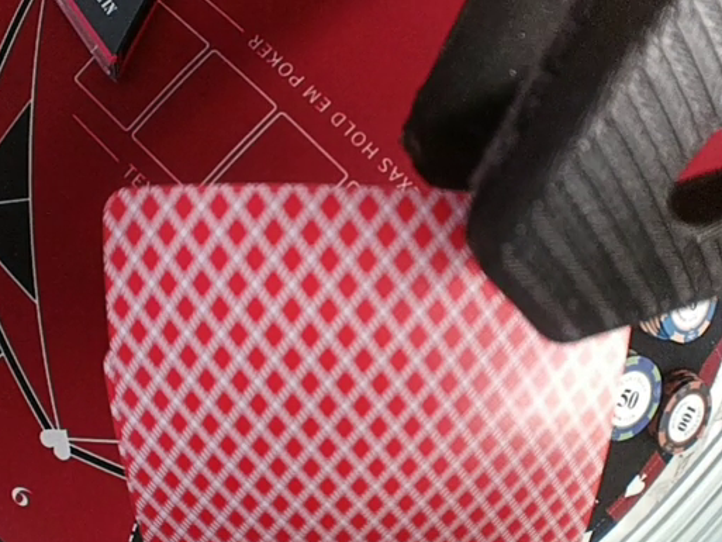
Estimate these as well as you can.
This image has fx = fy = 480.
How far does the camera sit from the playing cards at (x=356, y=421)? Round it. Write numbers in words.
Answer:
Two inches
how much behind the point at (x=458, y=307) is the point at (x=688, y=370)
Round it. Write numbers in words.
Answer:
Six inches
How far away does the point at (x=0, y=106) sit from the point where this was shot? Round it. Write numbers in words.
Answer:
Six inches
For my depth test, please say which of the point at (x=287, y=123) and the point at (x=386, y=202) is the farther object.
Answer:
The point at (x=287, y=123)
From where this photo was taken, how far away is the point at (x=168, y=168)? Round it. Write numbers in words.
Answer:
Seven inches
how far away is the point at (x=72, y=294) from the camera in this shot
Round it. Write numbers in words.
Answer:
Seven inches
What's the 3D distance the point at (x=0, y=106) to the playing cards at (x=356, y=421)? Round it. Write numbers in words.
Answer:
Eight inches
What is the Euclidean distance between the point at (x=688, y=370) and the point at (x=72, y=294)? Round it. Write numbers in words.
Answer:
Eleven inches
